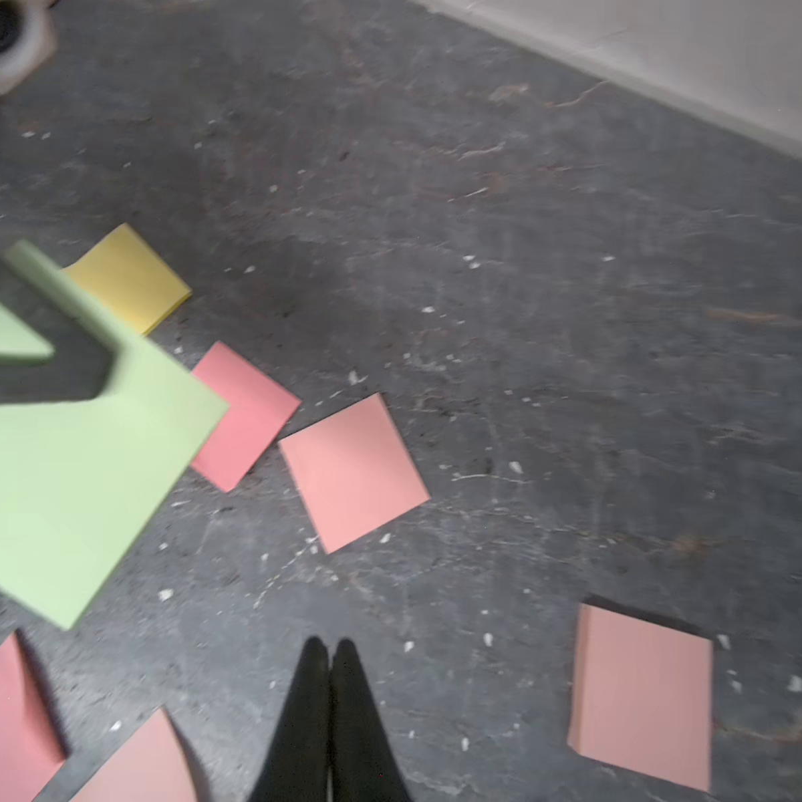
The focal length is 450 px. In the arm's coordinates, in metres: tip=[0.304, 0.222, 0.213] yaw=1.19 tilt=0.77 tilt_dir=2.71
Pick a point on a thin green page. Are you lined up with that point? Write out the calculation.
Thin green page: pixel (27, 488)
Spot straight below the gripper: (322, 587)
Error right in the image ≈ -0.087 m
Error up in the image ≈ 0.035 m
Image right, in the arm's axes = (cos(yaw), sin(yaw)) = (cos(1.19), sin(1.19)) = (0.372, 0.928)
Image up, in the arm's axes = (-sin(yaw), cos(yaw)) = (-0.928, 0.372)
Move = error right × image right + error up × image up = -0.087 × (0.372, 0.928) + 0.035 × (-0.928, 0.372) = (-0.065, -0.068) m
Target = tip + move = (0.304, 0.222) + (-0.065, -0.068) = (0.239, 0.154) m
Length of the move = √((-0.065)² + (-0.068)²) = 0.094 m
Lined up (within 0.02 m)? 0.094 ≥ 0.02, so no
